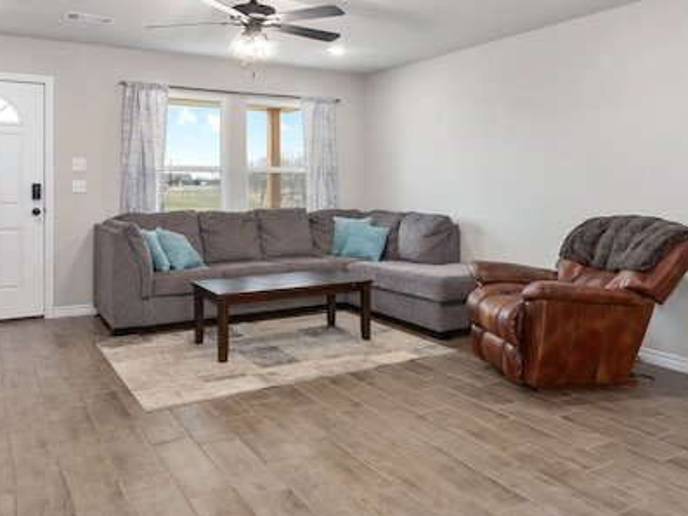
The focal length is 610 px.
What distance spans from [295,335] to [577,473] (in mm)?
2627

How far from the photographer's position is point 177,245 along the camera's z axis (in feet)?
16.9

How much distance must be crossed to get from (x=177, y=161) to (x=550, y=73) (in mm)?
3564

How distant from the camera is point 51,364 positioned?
403cm

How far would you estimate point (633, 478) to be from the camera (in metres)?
2.61

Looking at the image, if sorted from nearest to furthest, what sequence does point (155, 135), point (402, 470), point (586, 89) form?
point (402, 470)
point (586, 89)
point (155, 135)

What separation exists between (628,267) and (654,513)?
1.73 metres

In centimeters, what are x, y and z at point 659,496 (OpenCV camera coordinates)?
(123, 92, 248)

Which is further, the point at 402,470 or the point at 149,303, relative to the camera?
the point at 149,303

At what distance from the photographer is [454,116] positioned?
584 centimetres

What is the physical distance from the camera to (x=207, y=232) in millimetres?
5769

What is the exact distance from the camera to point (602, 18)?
4442mm

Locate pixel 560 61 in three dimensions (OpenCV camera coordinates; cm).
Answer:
(172, -157, 479)

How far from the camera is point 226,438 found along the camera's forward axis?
2.93 metres

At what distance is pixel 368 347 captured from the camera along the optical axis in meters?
4.56

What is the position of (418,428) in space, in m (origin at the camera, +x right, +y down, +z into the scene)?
(0.37, 0.84, 3.10)

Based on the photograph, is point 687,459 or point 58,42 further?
point 58,42

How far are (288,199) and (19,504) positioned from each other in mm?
4769

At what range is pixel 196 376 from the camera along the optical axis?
3.80 meters

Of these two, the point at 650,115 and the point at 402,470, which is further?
the point at 650,115

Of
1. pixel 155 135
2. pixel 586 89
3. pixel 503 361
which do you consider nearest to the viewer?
pixel 503 361

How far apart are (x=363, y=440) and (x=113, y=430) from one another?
122cm

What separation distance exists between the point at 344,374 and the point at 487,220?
2382 millimetres
